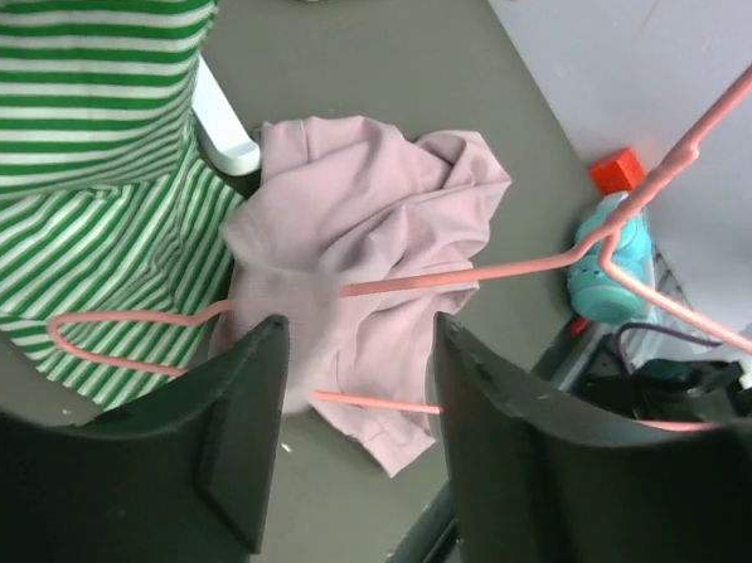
- For this image, determine the depth of the ribbed pink cloth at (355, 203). Give it in m.
- The camera's distance to the ribbed pink cloth comes out to 0.400 metres.
- Which way is the ribbed pink cloth from the fingertips, left or right, and how far? Give it in m.
- Measured left/right from the fingertips, the ribbed pink cloth sits 0.003 metres left.
